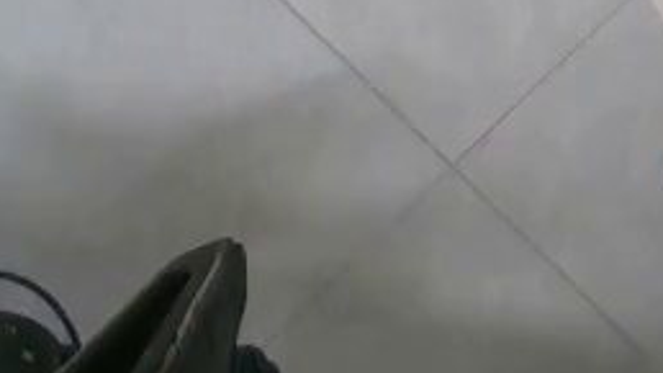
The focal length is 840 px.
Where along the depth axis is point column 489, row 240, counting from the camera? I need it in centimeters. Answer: 72.3cm
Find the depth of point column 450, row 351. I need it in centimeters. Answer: 79.0cm
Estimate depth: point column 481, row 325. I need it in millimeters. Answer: 778mm
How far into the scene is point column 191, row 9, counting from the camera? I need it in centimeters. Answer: 62.3cm
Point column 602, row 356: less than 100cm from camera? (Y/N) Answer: Y
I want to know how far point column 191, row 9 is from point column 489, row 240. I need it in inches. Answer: 11.7in
